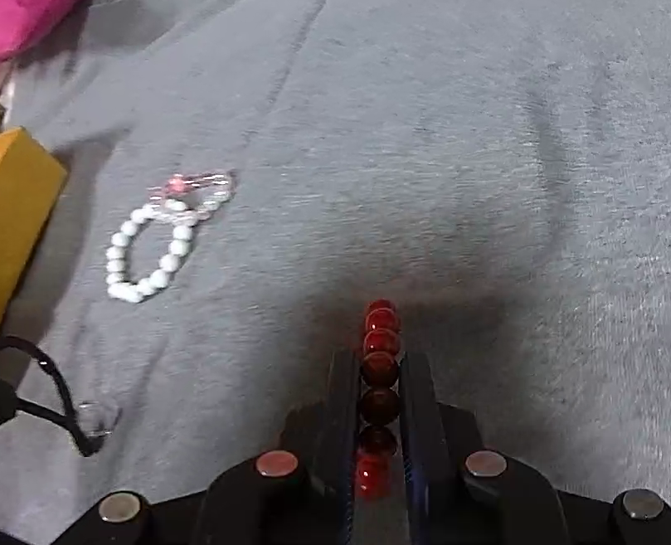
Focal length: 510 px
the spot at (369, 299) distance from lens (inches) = 7.8
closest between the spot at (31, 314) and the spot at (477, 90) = spot at (477, 90)
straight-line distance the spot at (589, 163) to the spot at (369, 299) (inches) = 4.2
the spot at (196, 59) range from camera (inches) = 15.6
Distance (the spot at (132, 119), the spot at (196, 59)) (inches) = 3.0
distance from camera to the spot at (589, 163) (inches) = 7.4
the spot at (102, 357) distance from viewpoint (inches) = 9.7
